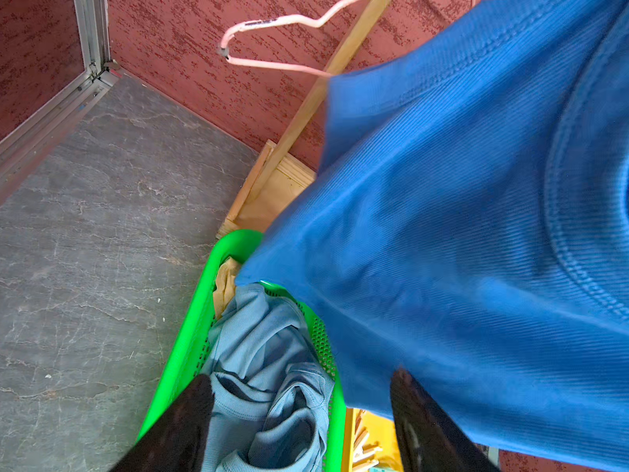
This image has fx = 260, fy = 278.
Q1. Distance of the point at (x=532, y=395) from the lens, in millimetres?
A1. 144 mm

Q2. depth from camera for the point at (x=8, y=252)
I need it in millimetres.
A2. 334 mm

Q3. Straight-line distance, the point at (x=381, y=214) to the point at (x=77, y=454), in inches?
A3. 17.3 in

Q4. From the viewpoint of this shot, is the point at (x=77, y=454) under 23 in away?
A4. yes

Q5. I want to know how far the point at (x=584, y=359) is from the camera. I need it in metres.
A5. 0.126 m

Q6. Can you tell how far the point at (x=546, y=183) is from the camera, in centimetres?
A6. 10.7 cm

